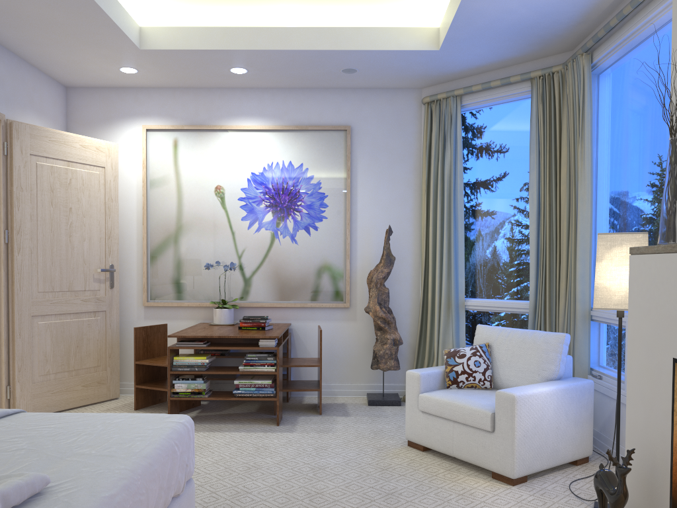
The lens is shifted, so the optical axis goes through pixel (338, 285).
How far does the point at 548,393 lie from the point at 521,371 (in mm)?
320

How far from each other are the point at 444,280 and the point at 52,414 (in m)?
3.05

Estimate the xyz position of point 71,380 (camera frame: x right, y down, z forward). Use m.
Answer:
(-1.96, 0.69, 4.29)

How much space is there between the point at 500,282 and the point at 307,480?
2.22 metres

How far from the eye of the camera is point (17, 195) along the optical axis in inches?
154

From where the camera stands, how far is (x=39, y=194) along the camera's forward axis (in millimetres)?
4052

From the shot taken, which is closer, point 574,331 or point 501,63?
point 574,331

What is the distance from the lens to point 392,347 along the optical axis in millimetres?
4468

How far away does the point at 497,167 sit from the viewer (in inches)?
171

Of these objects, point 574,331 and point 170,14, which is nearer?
point 574,331

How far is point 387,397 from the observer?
15.0 feet

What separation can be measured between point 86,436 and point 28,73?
11.0 feet

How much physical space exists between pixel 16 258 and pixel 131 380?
4.56 ft

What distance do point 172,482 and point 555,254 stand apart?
2996 millimetres

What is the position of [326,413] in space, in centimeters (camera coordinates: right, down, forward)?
(-9, 93, 423)

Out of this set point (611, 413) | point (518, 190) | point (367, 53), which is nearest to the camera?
point (611, 413)

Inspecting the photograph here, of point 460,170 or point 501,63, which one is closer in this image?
point 501,63

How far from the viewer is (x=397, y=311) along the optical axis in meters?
4.78

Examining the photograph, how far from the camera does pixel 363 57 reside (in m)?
4.03

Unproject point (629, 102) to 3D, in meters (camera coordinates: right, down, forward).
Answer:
(1.62, -1.02, 3.27)

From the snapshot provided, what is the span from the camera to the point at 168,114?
474 cm

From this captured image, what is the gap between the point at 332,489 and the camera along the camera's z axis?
2.79 meters

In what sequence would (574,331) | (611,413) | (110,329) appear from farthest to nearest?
1. (110,329)
2. (574,331)
3. (611,413)
